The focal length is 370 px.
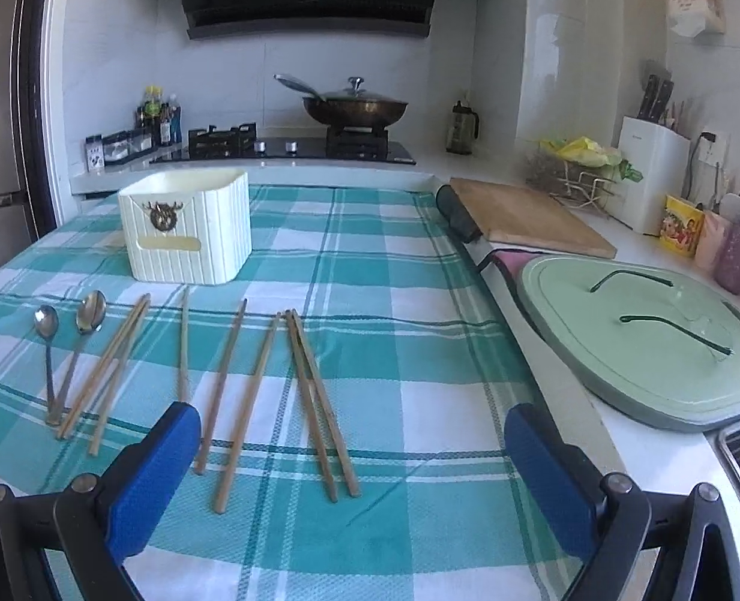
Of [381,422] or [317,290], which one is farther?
[317,290]

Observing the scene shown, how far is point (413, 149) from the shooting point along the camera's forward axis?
3.895ft

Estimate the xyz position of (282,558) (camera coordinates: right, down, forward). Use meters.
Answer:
(-0.050, 0.155, 0.178)

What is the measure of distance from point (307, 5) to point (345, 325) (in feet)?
3.839

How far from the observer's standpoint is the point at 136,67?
3.153 ft

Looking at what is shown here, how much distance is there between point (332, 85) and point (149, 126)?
0.708 metres

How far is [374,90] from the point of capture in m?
1.218

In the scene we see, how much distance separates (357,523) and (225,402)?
0.490 ft

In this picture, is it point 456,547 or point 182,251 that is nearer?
point 456,547

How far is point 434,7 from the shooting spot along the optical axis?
1037mm

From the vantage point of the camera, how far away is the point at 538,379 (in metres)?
0.302

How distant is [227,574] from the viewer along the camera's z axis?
161mm

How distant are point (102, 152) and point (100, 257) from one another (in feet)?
2.015

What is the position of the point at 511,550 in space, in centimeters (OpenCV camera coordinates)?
(9.2, 15.9, 18.3)

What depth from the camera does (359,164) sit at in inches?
34.24

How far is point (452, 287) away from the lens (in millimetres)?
475

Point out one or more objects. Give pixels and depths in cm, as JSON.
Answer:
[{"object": "wooden cutting board", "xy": [532, 219], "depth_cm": 52.2}, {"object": "green lid", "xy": [652, 336], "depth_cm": 27.0}, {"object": "wok", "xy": [357, 108], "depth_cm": 90.6}, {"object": "spoons", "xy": [48, 327], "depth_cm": 31.1}]

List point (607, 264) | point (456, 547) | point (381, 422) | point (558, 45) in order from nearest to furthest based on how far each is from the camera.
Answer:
point (456, 547), point (381, 422), point (607, 264), point (558, 45)
